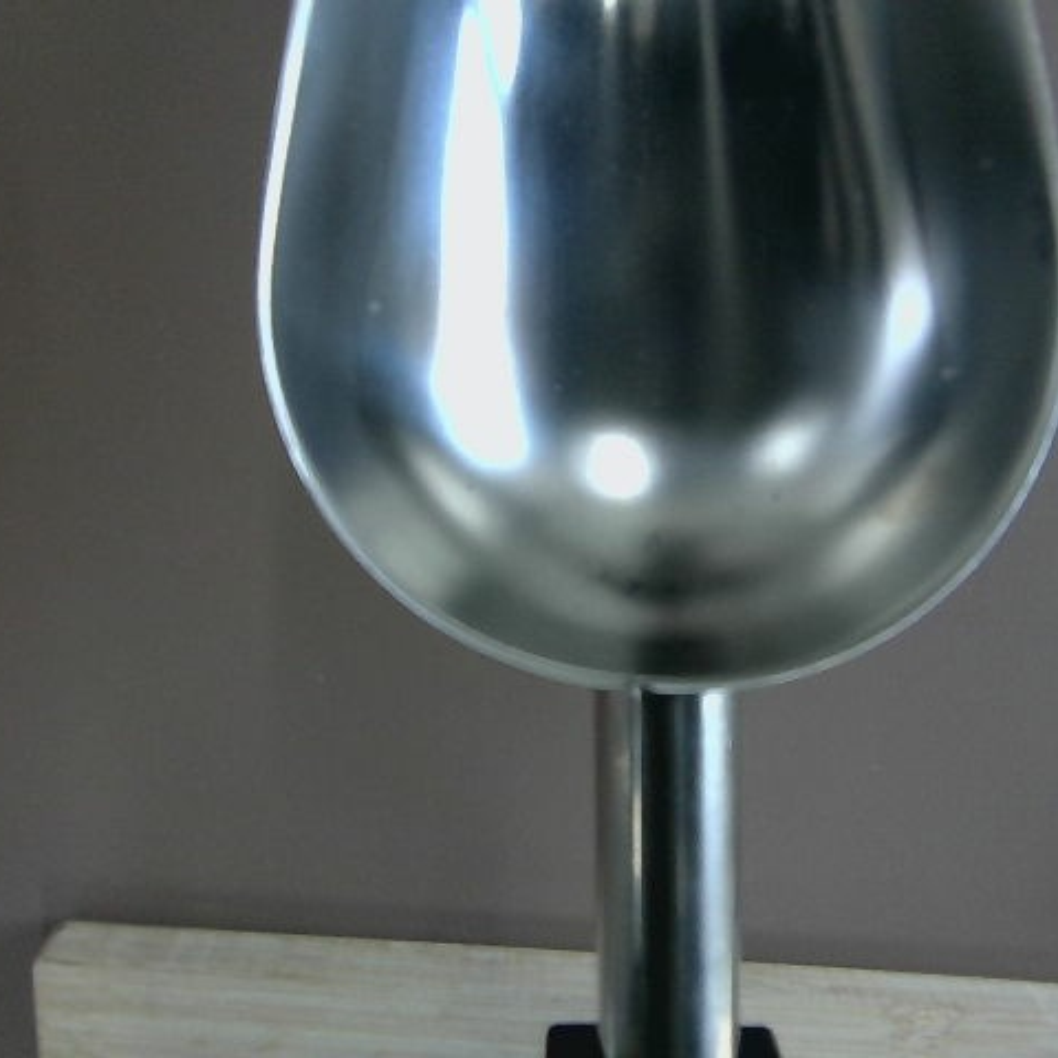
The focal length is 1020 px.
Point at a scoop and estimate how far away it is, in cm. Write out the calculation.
Pixel: (668, 303)
Edge pixels: (336, 529), (1001, 529)
Size in pixels = 1001 - 336 = 665 px
Real size ~ 8.6 cm
Depth = focal length * real size / size in pixels = 1020 * 8.6 / 665 = 13.2 cm
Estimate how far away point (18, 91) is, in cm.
22.7
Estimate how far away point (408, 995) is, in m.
0.279
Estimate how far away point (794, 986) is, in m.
0.287
